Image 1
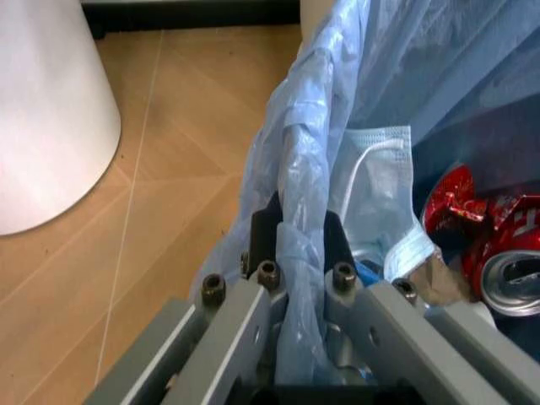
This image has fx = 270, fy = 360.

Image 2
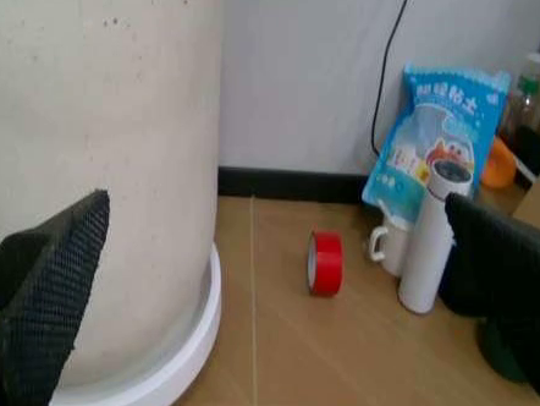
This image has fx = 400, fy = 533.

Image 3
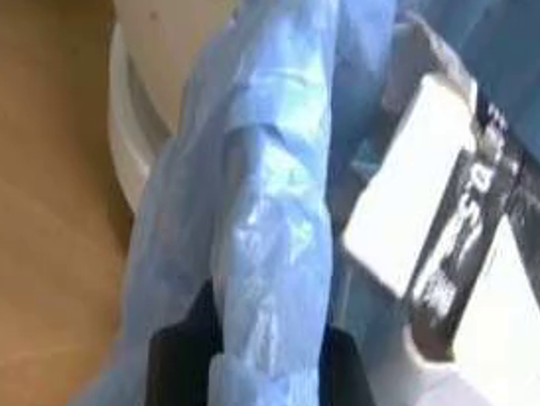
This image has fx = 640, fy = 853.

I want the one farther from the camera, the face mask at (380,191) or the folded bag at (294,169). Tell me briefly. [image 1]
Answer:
I think the face mask.
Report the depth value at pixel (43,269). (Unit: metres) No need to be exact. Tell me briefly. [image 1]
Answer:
I'd say 0.48m.
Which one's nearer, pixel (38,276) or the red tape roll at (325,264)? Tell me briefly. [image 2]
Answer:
Pixel (38,276), it seems.
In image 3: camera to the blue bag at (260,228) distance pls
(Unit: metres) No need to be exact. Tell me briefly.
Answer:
About 0.10m from the camera.
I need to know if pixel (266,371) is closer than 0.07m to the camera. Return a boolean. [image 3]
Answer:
False
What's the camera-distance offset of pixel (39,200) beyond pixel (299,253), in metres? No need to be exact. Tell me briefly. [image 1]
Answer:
0.39m more distance.
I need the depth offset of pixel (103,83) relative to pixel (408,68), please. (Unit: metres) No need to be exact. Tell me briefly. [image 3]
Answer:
Around 0.55m deeper.
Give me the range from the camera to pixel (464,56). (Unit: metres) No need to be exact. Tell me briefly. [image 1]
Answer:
Pixel (464,56) sits about 0.17m away.
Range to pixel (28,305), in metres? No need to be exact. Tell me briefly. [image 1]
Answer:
It's about 0.46m away.
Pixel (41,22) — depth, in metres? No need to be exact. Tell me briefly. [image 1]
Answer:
It's roughly 0.39m from the lens.
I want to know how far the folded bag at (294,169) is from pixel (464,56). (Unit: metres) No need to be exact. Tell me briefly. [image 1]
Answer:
Roughly 0.14m in a straight line.
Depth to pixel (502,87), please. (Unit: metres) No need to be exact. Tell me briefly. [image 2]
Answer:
Depth: 0.79m.
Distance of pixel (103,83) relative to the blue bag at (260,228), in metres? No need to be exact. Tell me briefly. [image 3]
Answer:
They're about 0.62m apart.
